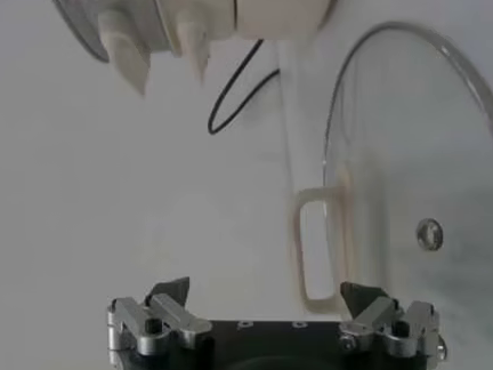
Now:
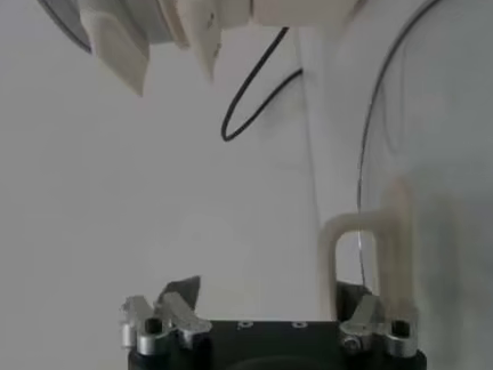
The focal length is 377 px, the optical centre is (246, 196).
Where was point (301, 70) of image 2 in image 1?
[278, 70]
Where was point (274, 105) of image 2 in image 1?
[255, 102]
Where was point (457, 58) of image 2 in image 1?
[383, 73]
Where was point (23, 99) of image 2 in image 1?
[23, 96]
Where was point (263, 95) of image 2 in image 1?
[244, 93]
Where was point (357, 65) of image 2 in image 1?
[323, 71]
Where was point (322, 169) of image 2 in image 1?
[297, 159]
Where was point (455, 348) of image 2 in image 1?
[388, 283]
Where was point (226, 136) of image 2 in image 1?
[212, 129]
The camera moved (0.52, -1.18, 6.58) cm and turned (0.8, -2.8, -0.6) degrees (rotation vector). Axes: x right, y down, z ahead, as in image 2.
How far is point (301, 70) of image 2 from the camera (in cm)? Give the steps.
Same point in image 1: (278, 70)
Lens distortion: small
With the camera's turn undone = (278, 70) rotated by (-0.8, 2.8, 0.6) degrees = (298, 76)
Disparity in y = 76 - 70 = 6 px, too small to triangulate
Estimated depth: about 56.4 cm
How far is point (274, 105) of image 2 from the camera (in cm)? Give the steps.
Same point in image 1: (255, 102)
Lens distortion: small
With the camera's turn undone = (255, 102) rotated by (-0.8, 2.8, 0.6) degrees = (274, 108)
Disparity in y = 108 - 105 = 3 px, too small to triangulate
Estimated depth: about 55.5 cm
